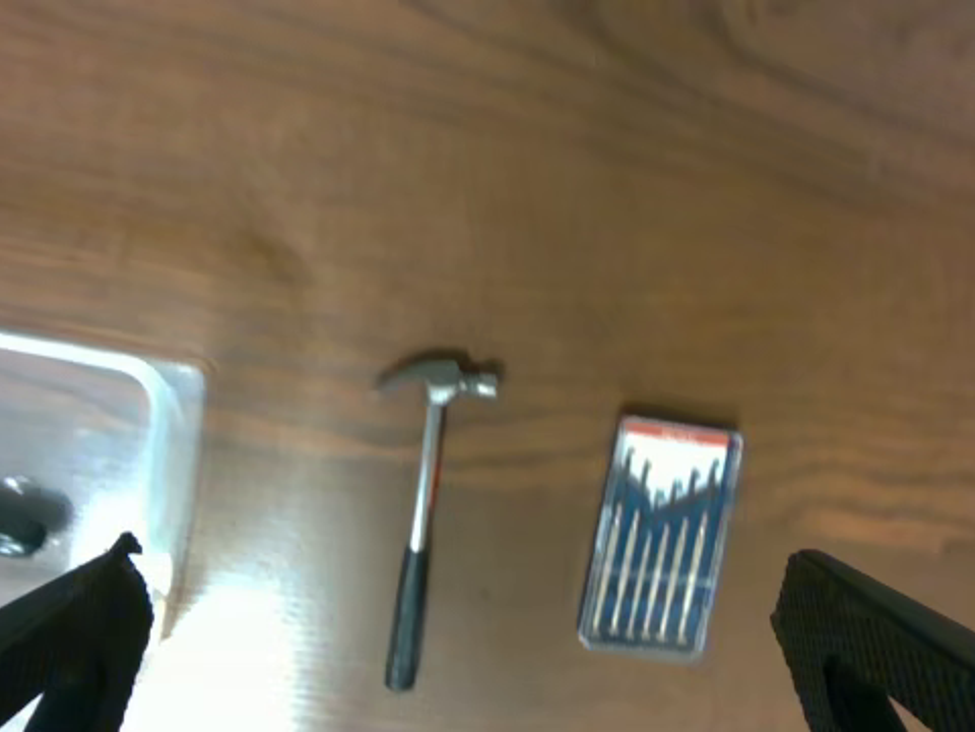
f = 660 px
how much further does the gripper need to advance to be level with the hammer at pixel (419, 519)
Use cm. It's 22.4 centimetres.
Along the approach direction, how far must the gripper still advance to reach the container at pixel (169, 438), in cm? 23.0 centimetres more.
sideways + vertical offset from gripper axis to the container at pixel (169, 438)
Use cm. It's 15.5 centimetres to the left and 11.1 centimetres down in the gripper's frame.
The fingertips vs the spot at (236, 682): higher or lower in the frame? The fingertips are higher in the frame.
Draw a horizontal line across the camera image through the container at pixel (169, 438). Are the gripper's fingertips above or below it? In the camera image, the gripper's fingertips are below the container at pixel (169, 438).
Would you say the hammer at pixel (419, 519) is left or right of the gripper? Pretty sure it's left.
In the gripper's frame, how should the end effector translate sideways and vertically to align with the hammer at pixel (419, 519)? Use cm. Aligning the claw with the hammer at pixel (419, 519) in the tool frame takes 2.2 centimetres to the left and 15.8 centimetres down.
